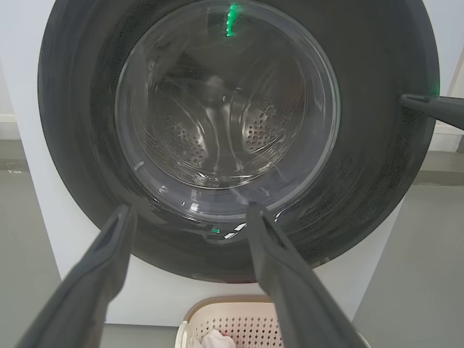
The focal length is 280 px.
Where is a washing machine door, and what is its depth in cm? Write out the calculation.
Position in the image: (375, 78)
Edge pixels: (42, 122), (434, 122)
Size in pixels = 434 − 42 = 392 px
Actual size ≈ 49.4 cm
Depth = focal length × actual size ÷ size in pixels = 280 × 49.4 ÷ 392 = 35.3 cm
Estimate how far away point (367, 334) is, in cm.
61.8
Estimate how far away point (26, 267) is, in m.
0.80
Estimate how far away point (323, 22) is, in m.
0.31
